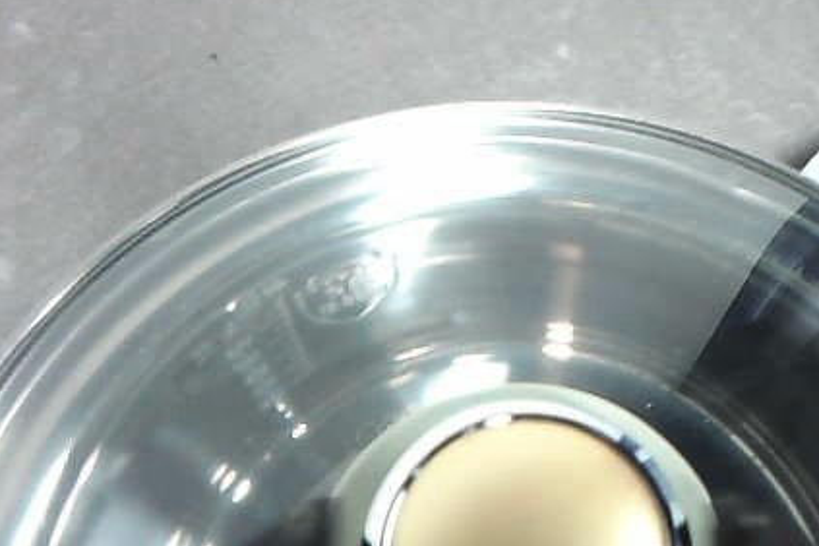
(1) Of the left or right border of the picture, which does the lid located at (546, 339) sit away from?
Solution: Left
(2) Scanning sideways across the image, starting from which edge, right or left, would the lid turn up sooner?
Solution: Right
